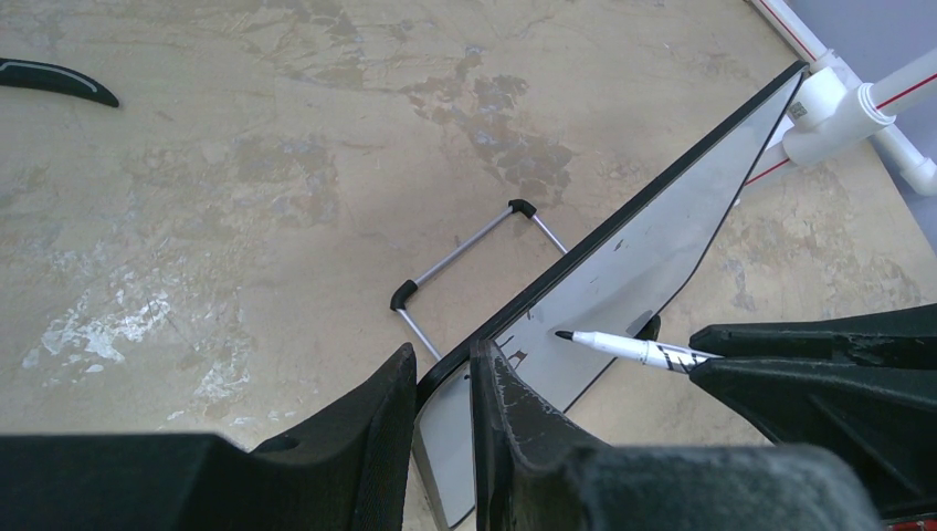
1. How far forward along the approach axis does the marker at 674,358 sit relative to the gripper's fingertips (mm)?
14 millimeters
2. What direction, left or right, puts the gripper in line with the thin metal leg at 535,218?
right
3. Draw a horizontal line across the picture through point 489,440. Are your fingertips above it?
yes
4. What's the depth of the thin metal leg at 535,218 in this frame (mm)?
423 millimeters
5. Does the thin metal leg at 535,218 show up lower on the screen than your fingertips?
no
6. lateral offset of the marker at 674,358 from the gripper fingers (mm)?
right by 84 millimeters
